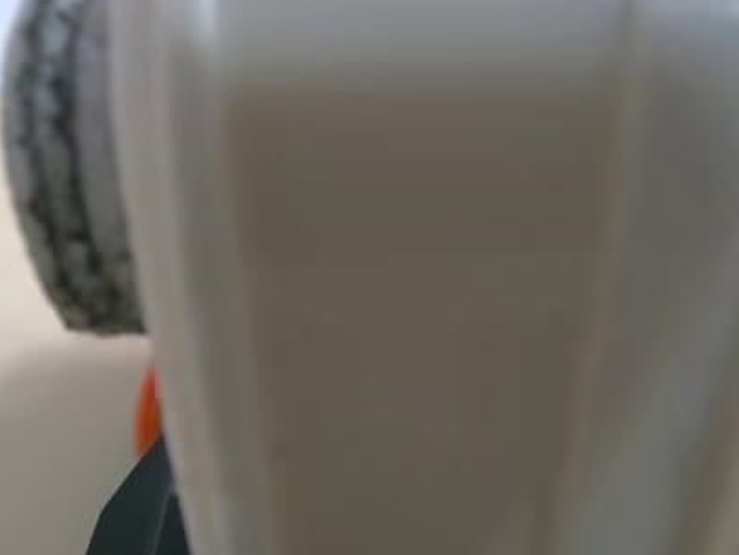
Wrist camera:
Q: Tell me how far into the scene pixel column 358, row 167 sits, measured from the camera. Give it in inches. Format: JSON
A: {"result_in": 2.2}
Q: Would pixel column 672, row 11 be more than 1 inch from the camera in this shot? Format: JSON
A: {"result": true}
Q: i need the depth for pixel column 320, row 243
Give it in inches. Format: JSON
A: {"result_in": 2.2}
Q: camera to pixel column 736, row 106 distance pls
Give it in inches. Format: JSON
A: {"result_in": 2.3}
Q: Work out how far pixel column 199, row 272 is from the camera's viewpoint. Give it in inches. Format: JSON
A: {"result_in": 2.3}
